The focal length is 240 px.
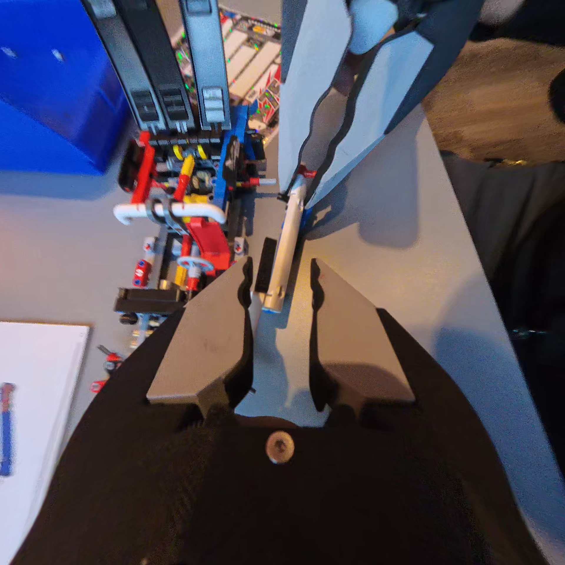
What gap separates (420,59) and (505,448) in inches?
9.30

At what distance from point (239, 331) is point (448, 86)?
1.56m

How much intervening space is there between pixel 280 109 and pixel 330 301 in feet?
0.39

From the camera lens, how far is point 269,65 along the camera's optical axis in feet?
0.89

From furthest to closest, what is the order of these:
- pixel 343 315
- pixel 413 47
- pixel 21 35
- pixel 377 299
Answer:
1. pixel 21 35
2. pixel 377 299
3. pixel 413 47
4. pixel 343 315

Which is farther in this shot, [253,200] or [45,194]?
[45,194]

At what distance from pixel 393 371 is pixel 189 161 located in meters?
0.20

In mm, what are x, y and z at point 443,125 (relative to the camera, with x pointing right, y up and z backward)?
(698, 680, -1028)

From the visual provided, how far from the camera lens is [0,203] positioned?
0.845 feet

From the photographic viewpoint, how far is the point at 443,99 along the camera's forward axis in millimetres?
1066

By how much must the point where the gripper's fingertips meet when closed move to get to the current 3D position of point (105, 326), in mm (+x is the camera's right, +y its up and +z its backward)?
(-155, -54, -56)

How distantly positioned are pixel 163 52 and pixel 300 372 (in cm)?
23.3

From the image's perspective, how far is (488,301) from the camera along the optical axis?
7.07 inches

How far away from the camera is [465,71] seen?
1098mm

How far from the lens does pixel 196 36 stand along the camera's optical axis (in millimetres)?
153

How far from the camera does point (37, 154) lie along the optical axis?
223mm

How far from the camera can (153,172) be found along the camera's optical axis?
0.19 metres

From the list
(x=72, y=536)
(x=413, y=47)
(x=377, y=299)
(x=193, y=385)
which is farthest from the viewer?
(x=377, y=299)

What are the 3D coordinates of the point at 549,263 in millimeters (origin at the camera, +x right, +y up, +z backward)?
(222, 16, -197)

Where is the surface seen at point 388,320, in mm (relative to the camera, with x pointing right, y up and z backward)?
(39, -14, -87)

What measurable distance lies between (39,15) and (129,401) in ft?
1.57

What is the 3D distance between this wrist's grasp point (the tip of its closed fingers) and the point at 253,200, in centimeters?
10.1

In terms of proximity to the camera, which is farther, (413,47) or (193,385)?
(413,47)

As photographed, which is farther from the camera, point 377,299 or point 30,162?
point 30,162

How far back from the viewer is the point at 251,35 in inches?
11.25

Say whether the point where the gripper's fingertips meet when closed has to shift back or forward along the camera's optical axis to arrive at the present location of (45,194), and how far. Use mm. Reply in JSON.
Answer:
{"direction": "forward", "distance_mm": 102}

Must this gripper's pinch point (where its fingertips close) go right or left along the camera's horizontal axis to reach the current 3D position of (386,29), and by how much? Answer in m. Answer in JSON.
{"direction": "right", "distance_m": 0.058}
